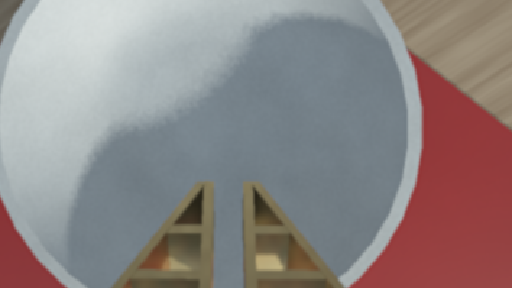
Q1. Relative to where the hand is now, is point (405, 252) left or right?
A1. right

Q2. gripper to point (451, 16): go left or go right?
A2. right

Q3. How much lateral travel brings the tool tip in line with the bowl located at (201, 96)?
A3. left by 0.3 in

Q4. Along the line the hand is pointing, how far ahead of the fingertips does point (405, 252) lie?
A4. 1.1 in

